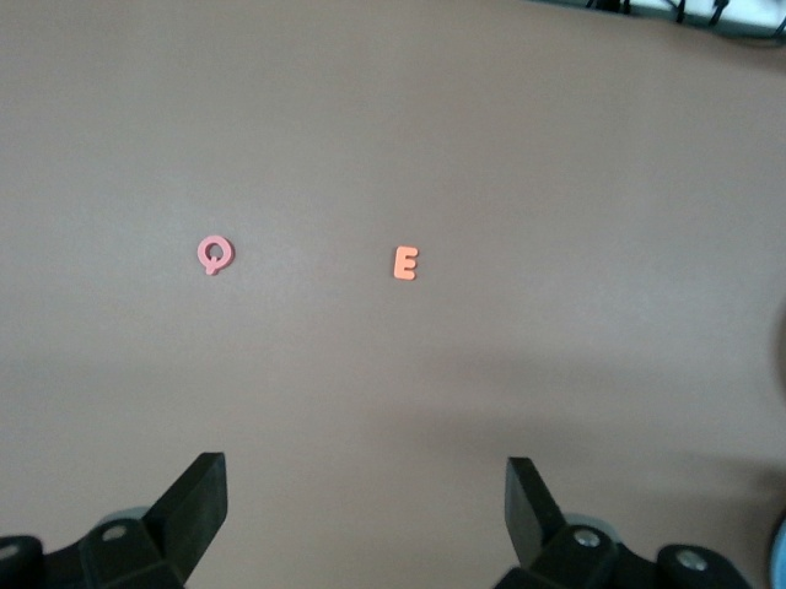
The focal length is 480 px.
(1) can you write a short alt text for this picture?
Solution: two small colourful letters on a plain greyish surface, with black gripper fingers at the bottom.
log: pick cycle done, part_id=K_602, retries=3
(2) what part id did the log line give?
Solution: K_602
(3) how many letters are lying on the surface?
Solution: two
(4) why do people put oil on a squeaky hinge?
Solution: oil cuts the friction between the moving metal parts, so they turn smoothly and quietly.
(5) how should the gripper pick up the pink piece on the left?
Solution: close the fingers gently around its outer edges, since it's thin and lies flat on the surface.
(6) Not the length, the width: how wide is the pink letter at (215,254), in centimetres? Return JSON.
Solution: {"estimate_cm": 3.5}
